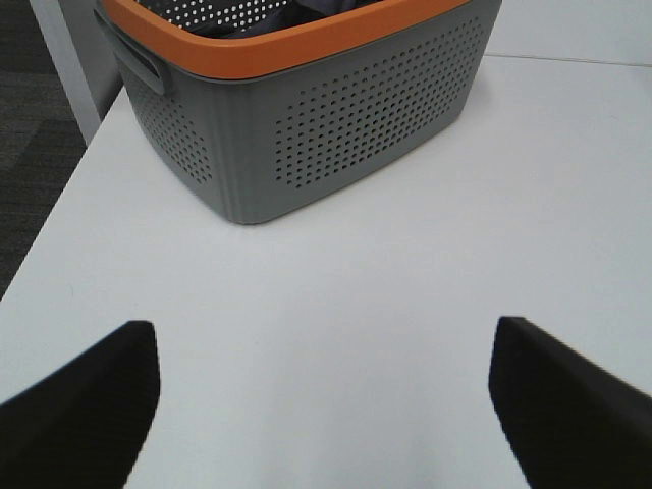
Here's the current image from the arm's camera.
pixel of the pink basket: not in frame
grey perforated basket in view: 1
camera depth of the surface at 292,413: 35.8 centimetres
